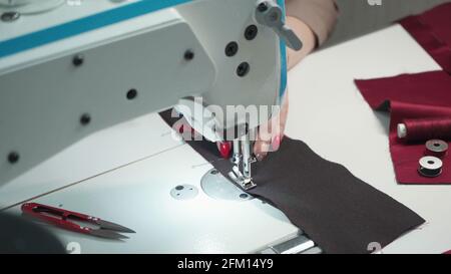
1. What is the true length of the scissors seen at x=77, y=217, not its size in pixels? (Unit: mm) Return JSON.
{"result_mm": 95}
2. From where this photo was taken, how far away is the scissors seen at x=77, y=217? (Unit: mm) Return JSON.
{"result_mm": 867}
